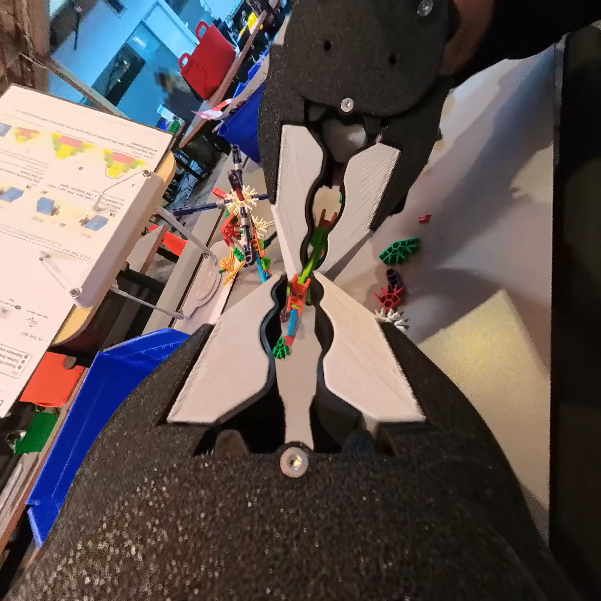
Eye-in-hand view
[INFO] the spot at pixel <0, 80> z-depth: 461.7 centimetres
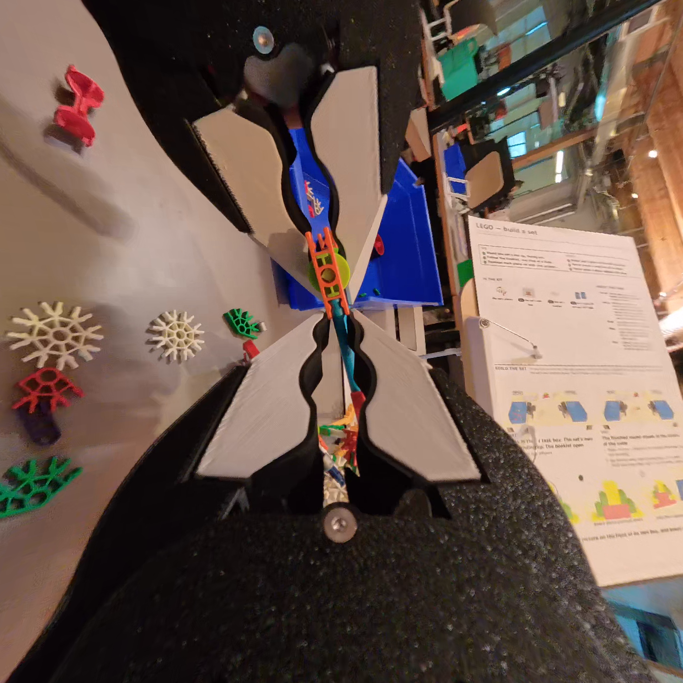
[INFO] the grey table at <148, 258> z-depth: 20.8 centimetres
